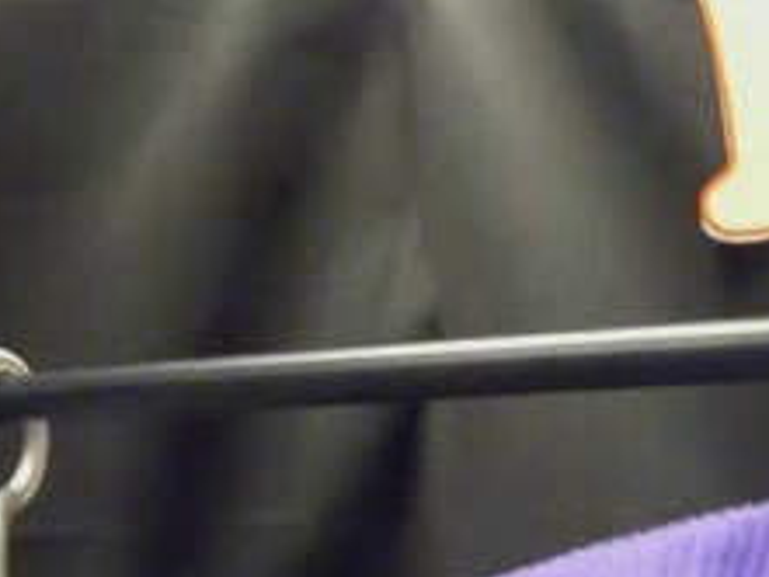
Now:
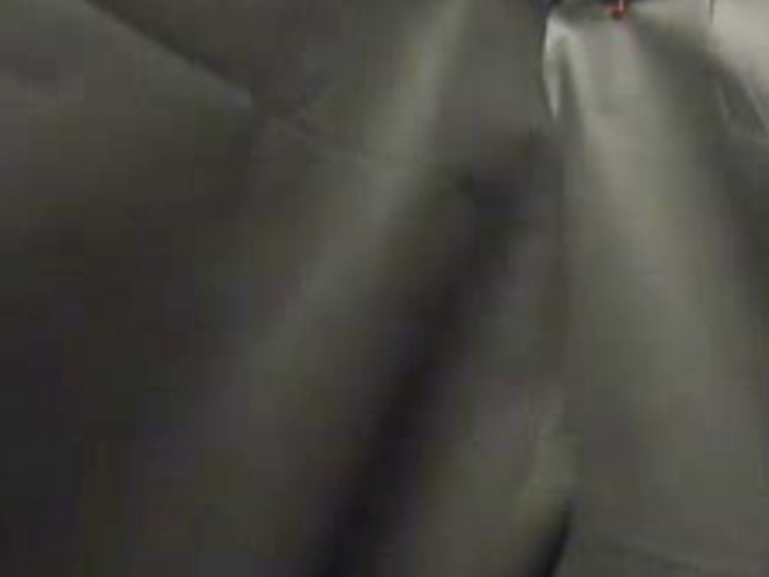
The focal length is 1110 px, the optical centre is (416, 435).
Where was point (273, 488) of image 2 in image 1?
[140, 311]
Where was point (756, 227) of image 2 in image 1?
[592, 52]
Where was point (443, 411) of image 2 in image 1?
[306, 247]
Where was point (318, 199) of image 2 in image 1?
[157, 66]
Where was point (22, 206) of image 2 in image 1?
out of view
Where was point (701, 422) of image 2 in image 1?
[553, 233]
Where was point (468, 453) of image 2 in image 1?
[335, 283]
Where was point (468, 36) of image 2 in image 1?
out of view
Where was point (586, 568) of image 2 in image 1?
hidden
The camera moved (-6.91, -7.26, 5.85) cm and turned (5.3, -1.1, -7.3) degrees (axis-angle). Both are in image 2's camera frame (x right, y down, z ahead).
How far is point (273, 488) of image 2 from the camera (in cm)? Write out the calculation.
In image 1: (140, 311)
Lens distortion: too large to triangulate
Depth ≈ 60.9 cm
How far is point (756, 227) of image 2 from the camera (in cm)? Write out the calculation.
In image 1: (592, 52)
Lens distortion: too large to triangulate
Depth ≈ 84.5 cm
